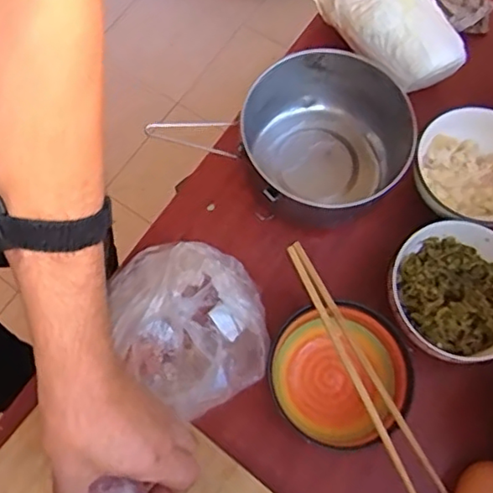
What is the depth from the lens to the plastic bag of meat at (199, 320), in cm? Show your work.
Edges: (188, 241), (188, 421)
Actual span across the line of sight ≈ 15.9 cm
Apparent span = 421 - 241 = 180 px
Focal length ≈ 600 px
Depth = focal length × actual span / apparent span = 600 × 15.9 / 180 = 53.0 cm
